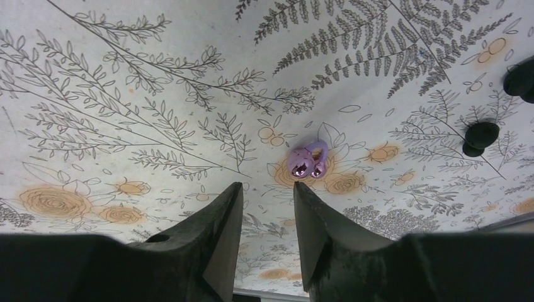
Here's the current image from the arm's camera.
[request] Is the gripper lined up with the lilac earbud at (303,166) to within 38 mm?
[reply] Yes
